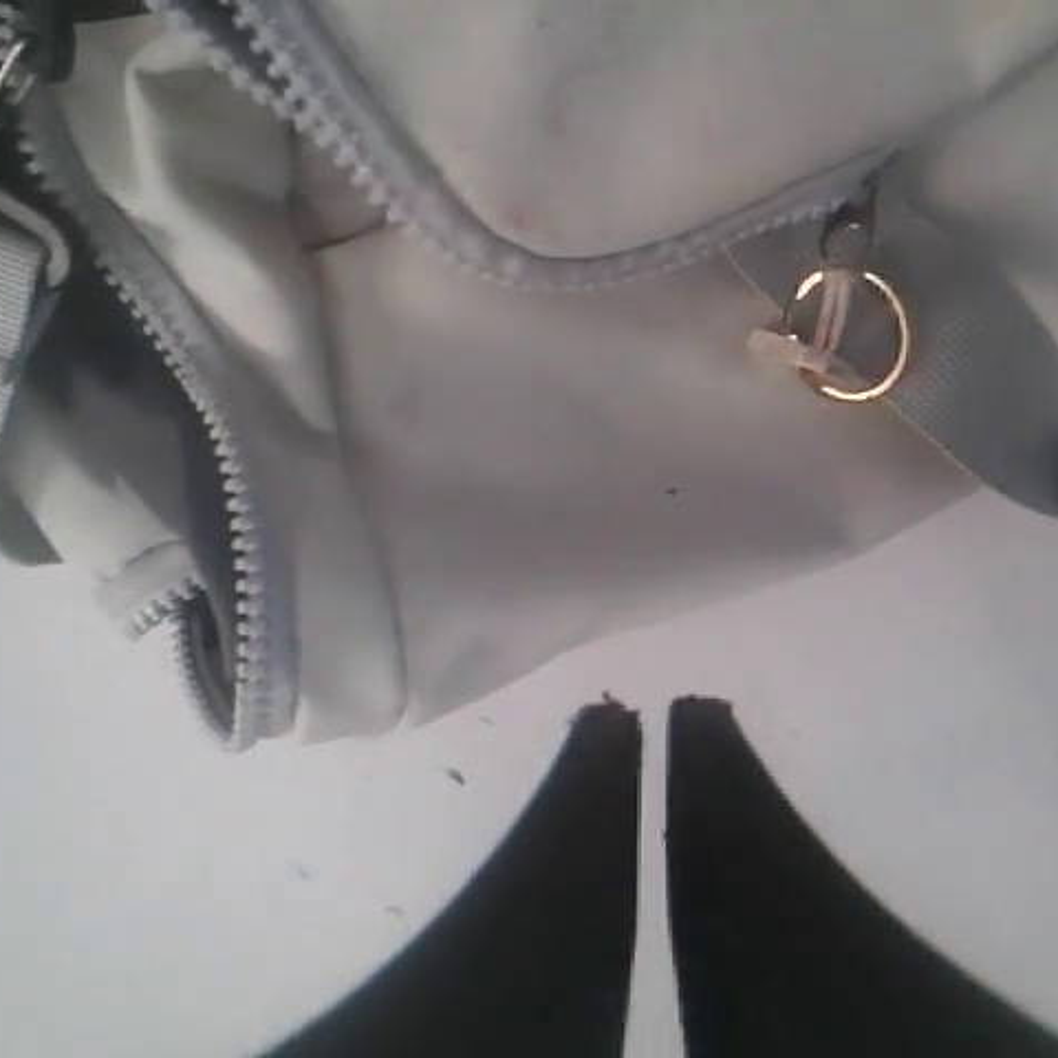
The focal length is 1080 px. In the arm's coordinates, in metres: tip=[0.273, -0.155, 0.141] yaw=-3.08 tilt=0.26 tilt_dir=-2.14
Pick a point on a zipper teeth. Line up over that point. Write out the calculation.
Zipper teeth: at (164, 331)
Where the gripper would land: (557, 550)
Offset right in the image ≈ -0.071 m
Offset up in the image ≈ 0.046 m
Image right, in the arm's axes = (cos(yaw), sin(yaw)) = (cos(-3.08), sin(-3.08)) = (-0.998, -0.062)
Image up, in the arm's axes = (-sin(yaw), cos(yaw)) = (0.062, -0.998)
Move = offset right × image right + offset up × image up = -0.071 × (-0.998, -0.062) + 0.046 × (0.062, -0.998) = (0.074, -0.042) m
Target = tip + move = (0.273, -0.155) + (0.074, -0.042) = (0.347, -0.197) m
Length of the move = √(0.074² + (-0.042)²) = 0.085 m
Already lined up (within 0.02 m)? 0.085 ≥ 0.02, so no
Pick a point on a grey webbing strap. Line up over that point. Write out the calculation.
Grey webbing strap: at (992, 391)
Where the gripper would land: (557, 550)
Offset right in the image ≈ 0.097 m
Offset up in the image ≈ 0.033 m
Image right, in the arm's axes = (cos(yaw), sin(yaw)) = (cos(-3.08), sin(-3.08)) = (-0.998, -0.062)
Image up, in the arm's axes = (-sin(yaw), cos(yaw)) = (0.062, -0.998)
Move = offset right × image right + offset up × image up = 0.097 × (-0.998, -0.062) + 0.033 × (0.062, -0.998) = (-0.095, -0.039) m
Target = tip + move = (0.273, -0.155) + (-0.095, -0.039) = (0.178, -0.194) m
Length of the move = √((-0.095)² + (-0.039)²) = 0.103 m
Already lined up (within 0.02 m)? 0.103 ≥ 0.02, so no
